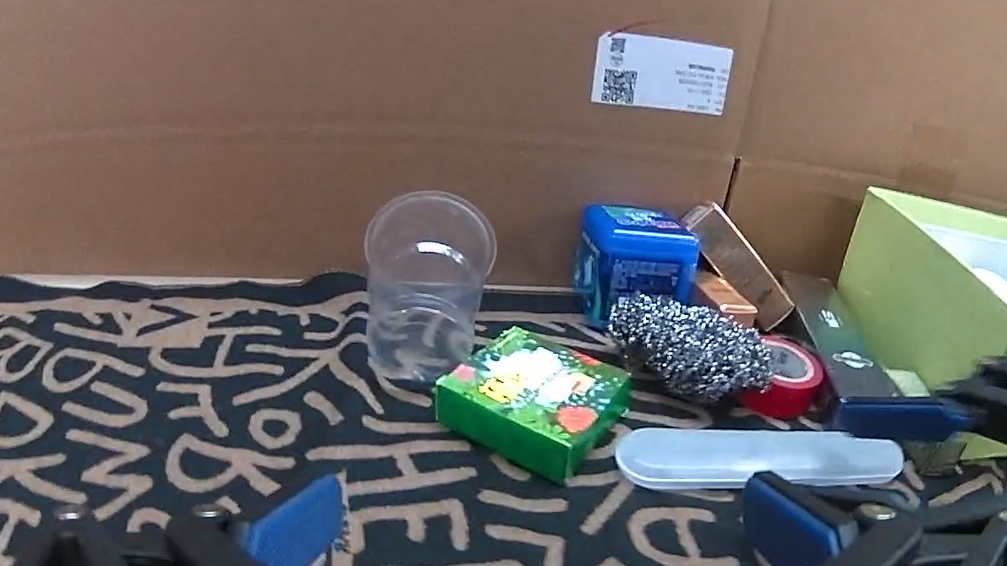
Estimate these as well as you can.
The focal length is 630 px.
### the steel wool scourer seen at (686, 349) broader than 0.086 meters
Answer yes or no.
no

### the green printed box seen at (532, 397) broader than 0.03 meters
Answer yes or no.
yes

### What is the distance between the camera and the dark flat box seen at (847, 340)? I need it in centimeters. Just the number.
32.5

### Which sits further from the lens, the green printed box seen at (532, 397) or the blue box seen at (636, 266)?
blue box

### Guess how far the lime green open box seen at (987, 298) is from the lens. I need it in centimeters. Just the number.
25.3

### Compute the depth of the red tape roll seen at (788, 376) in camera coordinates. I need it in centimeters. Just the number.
29.2

